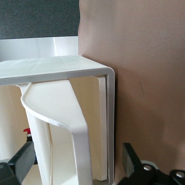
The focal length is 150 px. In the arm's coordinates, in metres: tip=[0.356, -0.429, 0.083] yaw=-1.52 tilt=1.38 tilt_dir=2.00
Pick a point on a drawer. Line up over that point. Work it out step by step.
Drawer: at (63, 112)
Going straight down, the gripper lands at: (151, 137)
Error right in the picture ≈ -0.007 m
Error up in the picture ≈ 0.047 m
Picture right, in the arm's axes = (cos(yaw), sin(yaw)) = (cos(-1.52), sin(-1.52)) = (0.051, -0.999)
Picture up, in the arm's axes = (-sin(yaw), cos(yaw)) = (0.999, 0.051)
Move = error right × picture right + error up × picture up = -0.007 × (0.051, -0.999) + 0.047 × (0.999, 0.051) = (0.047, 0.009) m
New position = tip + move = (0.356, -0.429) + (0.047, 0.009) = (0.403, -0.420) m
Distance to move = √(0.047² + 0.009²) = 0.048 m
Lined up before the move (within 0.02 m)? 0.048 ≥ 0.02, so no
